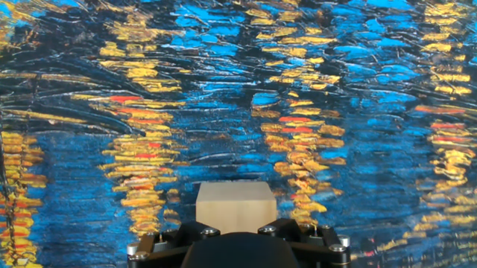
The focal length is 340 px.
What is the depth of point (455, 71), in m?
0.303
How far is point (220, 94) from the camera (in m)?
0.292
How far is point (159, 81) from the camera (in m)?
0.287
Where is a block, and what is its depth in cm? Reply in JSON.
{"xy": [235, 205], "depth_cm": 24.3}
